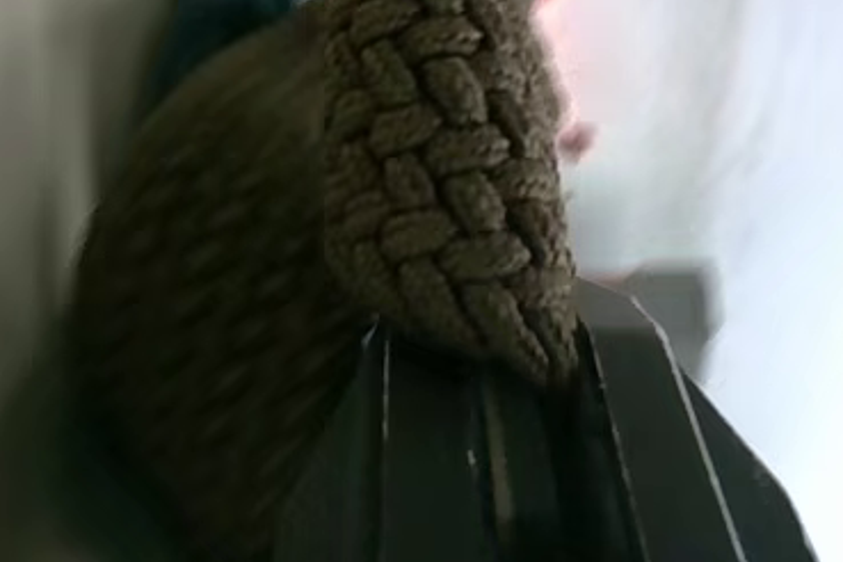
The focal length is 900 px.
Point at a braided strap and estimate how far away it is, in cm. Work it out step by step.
Position in the image: (442, 193)
Endpoints: (326, 146), (554, 138)
Apparent size = √((554 - 326)² + (146 - 138)²) = 228 px
Real size ≈ 1.9 cm
Distance from the camera = focal length × real size / apparent size = 900 × 1.9 / 228 = 7.5 cm
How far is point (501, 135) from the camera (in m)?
0.07
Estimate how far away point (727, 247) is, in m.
0.88
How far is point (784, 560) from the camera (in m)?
0.06
